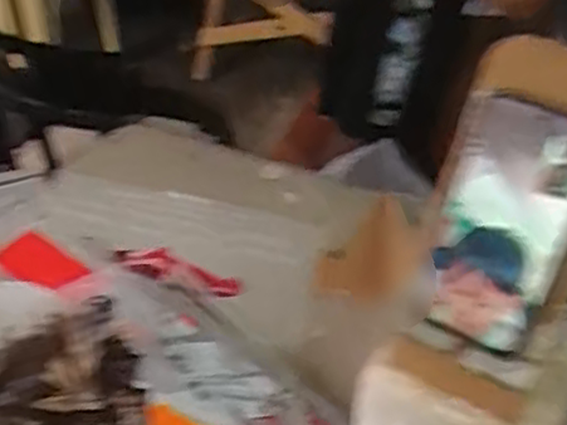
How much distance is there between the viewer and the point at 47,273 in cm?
77.6

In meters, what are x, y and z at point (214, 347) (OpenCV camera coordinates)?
(-0.061, 0.118, 0.676)

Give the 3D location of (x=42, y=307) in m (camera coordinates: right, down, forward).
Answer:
(-0.227, 0.089, 0.727)

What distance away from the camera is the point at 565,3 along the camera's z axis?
1152 mm

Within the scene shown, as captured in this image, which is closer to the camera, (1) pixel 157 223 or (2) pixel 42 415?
(2) pixel 42 415

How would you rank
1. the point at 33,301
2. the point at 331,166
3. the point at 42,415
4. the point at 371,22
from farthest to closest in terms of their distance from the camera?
the point at 371,22, the point at 331,166, the point at 33,301, the point at 42,415

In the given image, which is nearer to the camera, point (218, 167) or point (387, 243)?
point (387, 243)

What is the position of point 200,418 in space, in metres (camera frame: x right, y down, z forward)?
(-0.066, 0.163, 0.614)

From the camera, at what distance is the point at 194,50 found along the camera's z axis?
2.59 m

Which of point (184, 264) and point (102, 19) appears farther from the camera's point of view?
point (102, 19)

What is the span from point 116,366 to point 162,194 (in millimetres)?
270

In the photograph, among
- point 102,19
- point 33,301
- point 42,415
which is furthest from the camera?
point 102,19

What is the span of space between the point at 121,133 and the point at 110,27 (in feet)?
5.70

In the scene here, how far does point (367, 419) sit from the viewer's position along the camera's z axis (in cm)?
61.2

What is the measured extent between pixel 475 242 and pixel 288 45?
195.5cm

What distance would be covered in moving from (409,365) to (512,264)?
110 mm

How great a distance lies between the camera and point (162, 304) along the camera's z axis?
2.345ft

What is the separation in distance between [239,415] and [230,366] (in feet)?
0.16

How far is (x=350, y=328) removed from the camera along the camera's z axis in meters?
0.74

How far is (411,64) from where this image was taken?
134.9 cm

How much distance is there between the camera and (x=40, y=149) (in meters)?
1.35

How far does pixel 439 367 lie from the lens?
0.54 meters

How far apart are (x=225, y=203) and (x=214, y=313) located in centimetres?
17.3
